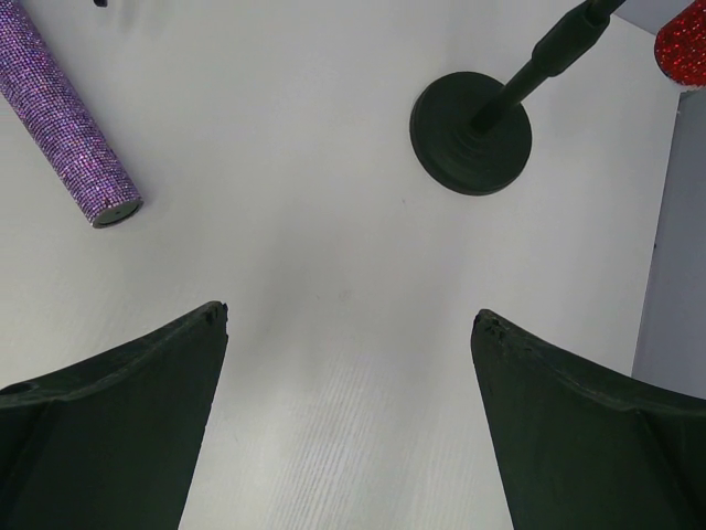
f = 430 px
Which one is less deep in the scene, the spot at pixel <164, 497> or the spot at pixel <364, 54>?
The spot at pixel <164, 497>
Which one is less deep in the scene, the spot at pixel <380, 86> or the spot at pixel <312, 467>?
The spot at pixel <312, 467>
Which one is less deep in the scene, the spot at pixel <448, 251> or the spot at pixel <213, 405>?
The spot at pixel <213, 405>
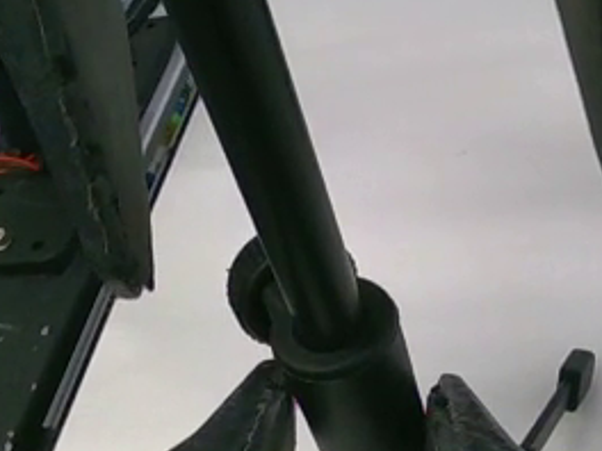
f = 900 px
Which one is less deep in the scene, the spot at pixel <133, 165> or the spot at pixel <411, 433>?
The spot at pixel <411, 433>
Which one is less deep in the scene, the spot at pixel <518, 354> or the spot at pixel <386, 399>?
The spot at pixel <386, 399>
Which one is less deep in the scene, the spot at pixel <17, 44> or the spot at pixel <484, 361>?
The spot at pixel <17, 44>
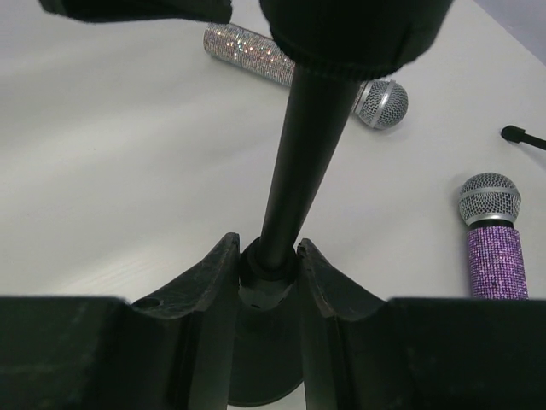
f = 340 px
Which one is less deep in the scene, the spot at pixel <121, 126> or the spot at pixel <514, 43>?
The spot at pixel <121, 126>
Which one is less deep in the scene, the spot at pixel <237, 394> or the spot at pixel <288, 166>?
The spot at pixel <288, 166>
